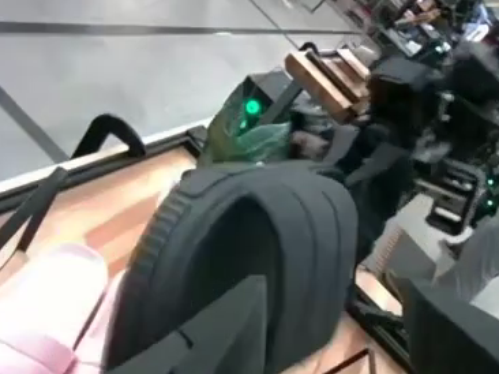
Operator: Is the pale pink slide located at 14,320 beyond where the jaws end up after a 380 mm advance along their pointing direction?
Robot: No.
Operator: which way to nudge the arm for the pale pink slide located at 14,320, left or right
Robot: Left.
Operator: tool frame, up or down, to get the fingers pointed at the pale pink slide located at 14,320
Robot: Down.
